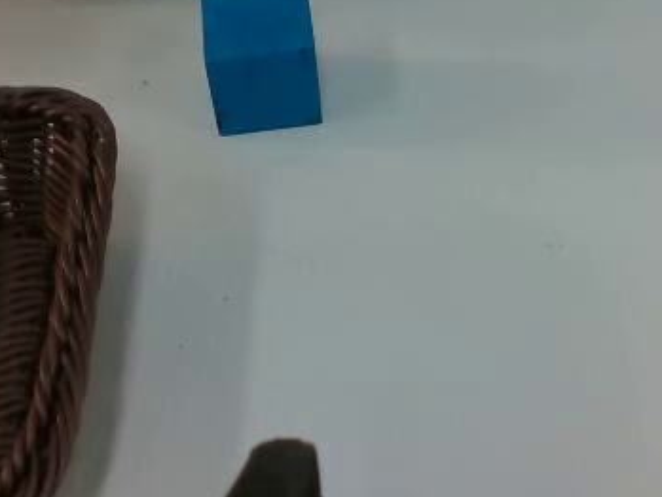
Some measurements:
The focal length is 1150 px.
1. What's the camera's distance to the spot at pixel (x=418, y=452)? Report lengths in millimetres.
429 millimetres.
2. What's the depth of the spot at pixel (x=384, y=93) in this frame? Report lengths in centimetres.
54.7 centimetres.
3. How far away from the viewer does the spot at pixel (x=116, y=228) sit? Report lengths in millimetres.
506 millimetres.
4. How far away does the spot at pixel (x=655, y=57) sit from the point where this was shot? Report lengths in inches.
21.6 inches.
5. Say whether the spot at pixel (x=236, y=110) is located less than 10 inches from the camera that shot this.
No.
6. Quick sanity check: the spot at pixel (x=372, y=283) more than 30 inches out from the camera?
No.
